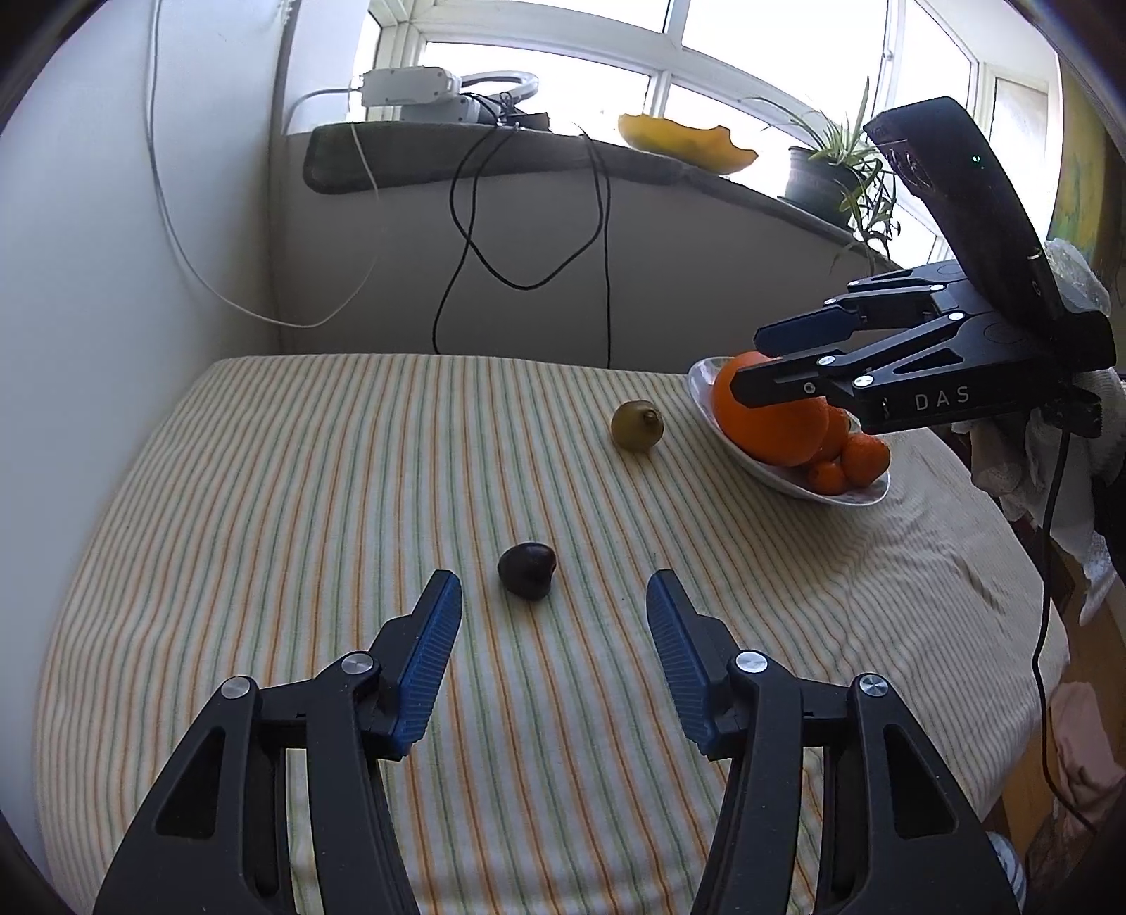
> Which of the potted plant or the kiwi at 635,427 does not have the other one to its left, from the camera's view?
The kiwi
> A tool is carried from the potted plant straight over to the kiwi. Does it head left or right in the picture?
Left
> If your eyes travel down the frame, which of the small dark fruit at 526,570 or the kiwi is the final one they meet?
The small dark fruit
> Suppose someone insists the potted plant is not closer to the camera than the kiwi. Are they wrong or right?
Right
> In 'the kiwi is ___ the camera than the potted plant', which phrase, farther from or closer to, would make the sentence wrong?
Farther from
